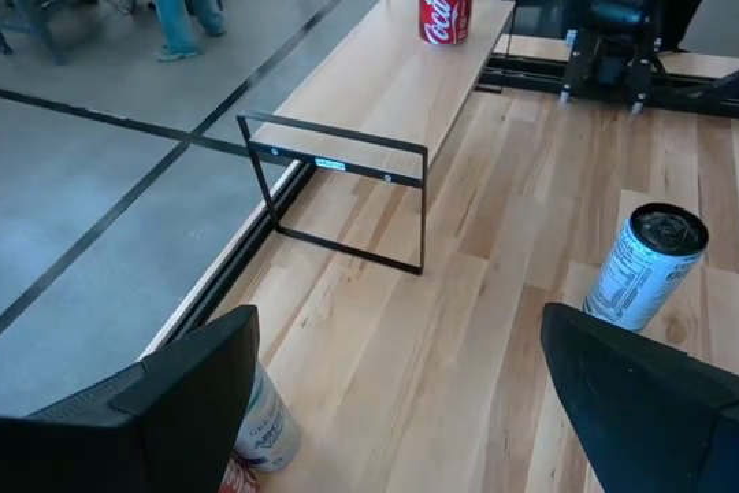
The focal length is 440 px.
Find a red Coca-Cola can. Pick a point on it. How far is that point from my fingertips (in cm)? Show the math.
Where the fingertips would meet: at (403, 327), depth ≈ 11.0 cm
Red Coca-Cola can: at (435, 28), depth ≈ 55.2 cm
Ahead = object depth - fingertip depth = 55.2 - 11.0 = 44.2 cm
Right of the fingertips ≈ 8.3 cm
Down from the fingertips ≈ -29.8 cm
Straight-line distance = sqrt(ahead^2 + right^2 + down^2) = sqrt(44.2^2 + 8.3^2 + (-29.8)^2) = 53.9 cm
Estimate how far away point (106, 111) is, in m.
2.407
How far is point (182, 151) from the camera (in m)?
2.123
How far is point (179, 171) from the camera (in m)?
2.023
